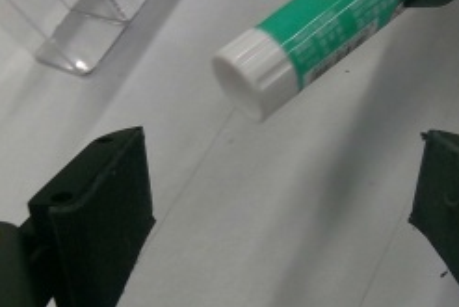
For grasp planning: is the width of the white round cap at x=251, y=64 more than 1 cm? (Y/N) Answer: Y.
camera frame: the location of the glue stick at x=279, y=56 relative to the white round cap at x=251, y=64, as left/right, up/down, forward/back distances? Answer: 0.8 cm to the right / 0.3 cm up / 0.1 cm forward.
